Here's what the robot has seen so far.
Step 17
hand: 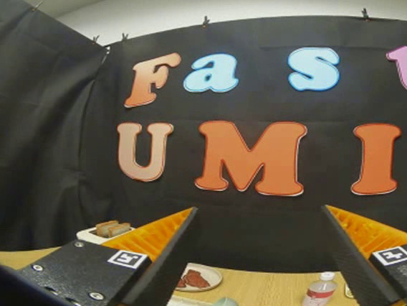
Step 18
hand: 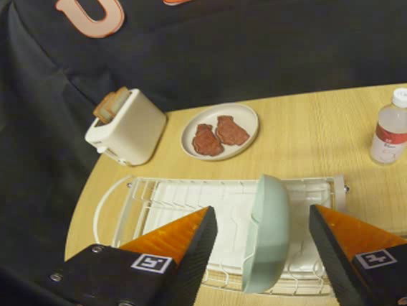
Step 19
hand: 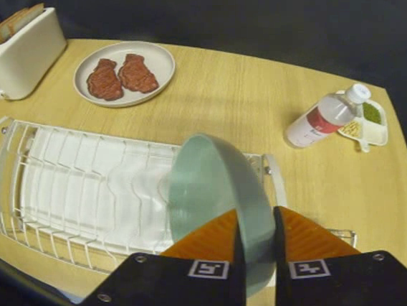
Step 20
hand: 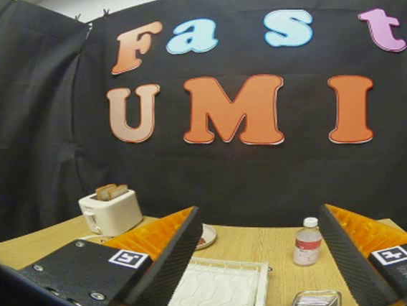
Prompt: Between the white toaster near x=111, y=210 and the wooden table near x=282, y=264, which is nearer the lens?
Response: The wooden table.

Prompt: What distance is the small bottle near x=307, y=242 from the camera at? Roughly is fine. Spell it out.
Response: Sixteen inches.

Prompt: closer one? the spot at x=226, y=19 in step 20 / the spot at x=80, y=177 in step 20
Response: The spot at x=226, y=19 in step 20.

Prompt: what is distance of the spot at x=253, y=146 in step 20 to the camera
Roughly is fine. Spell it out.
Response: Twenty-nine inches.

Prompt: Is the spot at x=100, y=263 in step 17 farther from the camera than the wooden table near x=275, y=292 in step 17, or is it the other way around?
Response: The wooden table near x=275, y=292 in step 17.

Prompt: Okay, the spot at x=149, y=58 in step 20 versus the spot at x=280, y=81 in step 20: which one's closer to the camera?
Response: The spot at x=280, y=81 in step 20.

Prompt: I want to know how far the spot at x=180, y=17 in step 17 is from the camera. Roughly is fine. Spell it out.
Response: Thirty-eight inches.

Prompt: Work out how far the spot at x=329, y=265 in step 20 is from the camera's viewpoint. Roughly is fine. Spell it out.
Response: Sixteen inches.

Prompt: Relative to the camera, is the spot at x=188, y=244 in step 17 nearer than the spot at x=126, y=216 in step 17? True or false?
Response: True.

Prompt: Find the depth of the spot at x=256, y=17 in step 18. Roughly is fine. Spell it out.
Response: Fifteen inches.

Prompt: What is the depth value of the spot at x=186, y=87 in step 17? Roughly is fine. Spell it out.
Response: Thirty-two inches.

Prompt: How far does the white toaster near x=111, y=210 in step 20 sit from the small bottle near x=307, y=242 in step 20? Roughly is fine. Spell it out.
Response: Twenty-one inches.

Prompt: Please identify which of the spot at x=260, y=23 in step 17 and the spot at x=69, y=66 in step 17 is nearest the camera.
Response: The spot at x=260, y=23 in step 17.

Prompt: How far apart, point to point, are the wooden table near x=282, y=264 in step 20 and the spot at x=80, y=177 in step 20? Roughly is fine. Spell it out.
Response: Thirty-five inches.

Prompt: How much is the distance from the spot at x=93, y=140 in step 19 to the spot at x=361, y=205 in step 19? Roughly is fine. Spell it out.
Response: Eighteen inches.

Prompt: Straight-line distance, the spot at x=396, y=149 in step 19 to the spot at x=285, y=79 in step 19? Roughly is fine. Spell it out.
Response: Thirteen inches.

